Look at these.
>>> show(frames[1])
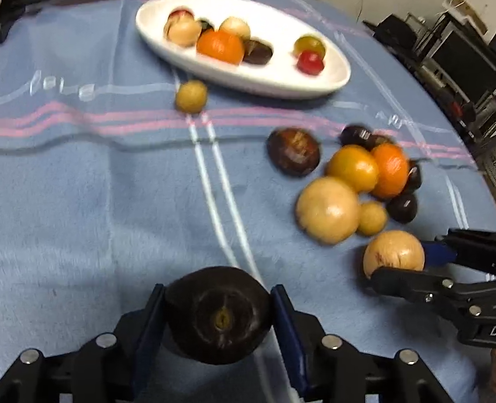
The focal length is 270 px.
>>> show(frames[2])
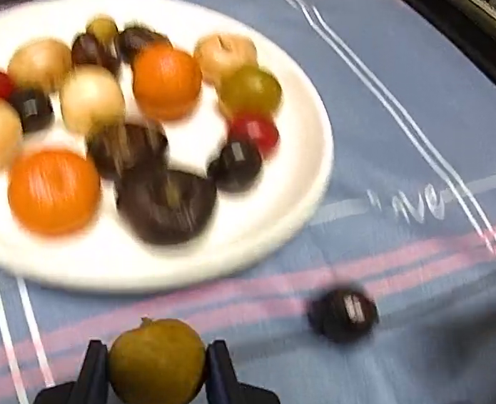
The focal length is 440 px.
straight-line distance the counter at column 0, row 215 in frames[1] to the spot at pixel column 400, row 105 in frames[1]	19 inches.
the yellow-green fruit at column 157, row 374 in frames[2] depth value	4 inches.
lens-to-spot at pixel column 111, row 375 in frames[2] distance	4 inches.
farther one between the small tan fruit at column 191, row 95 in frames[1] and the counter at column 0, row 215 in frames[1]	The small tan fruit.
